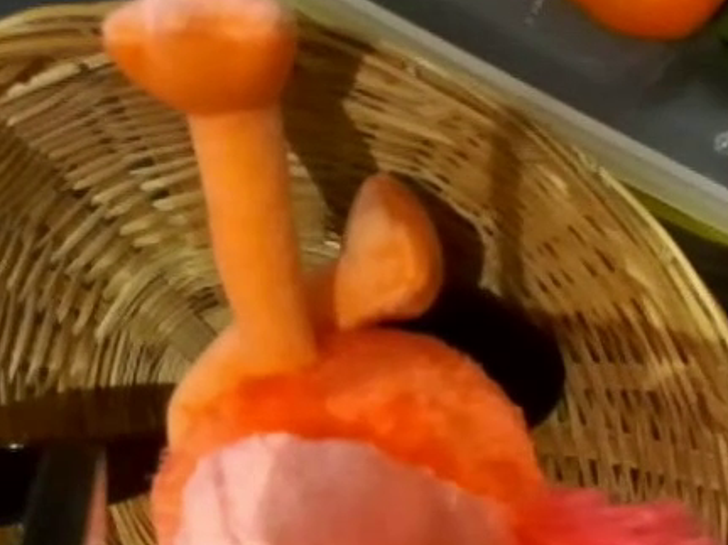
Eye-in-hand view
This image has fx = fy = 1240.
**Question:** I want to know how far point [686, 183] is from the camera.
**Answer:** 25.1cm.

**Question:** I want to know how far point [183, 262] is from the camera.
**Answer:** 29.2cm.

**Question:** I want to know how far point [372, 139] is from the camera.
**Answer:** 27.2cm.

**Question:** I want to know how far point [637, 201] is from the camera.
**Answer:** 27.1cm.

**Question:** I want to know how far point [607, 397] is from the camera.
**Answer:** 28.9cm.

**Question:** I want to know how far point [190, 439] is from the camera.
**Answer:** 24.6cm.

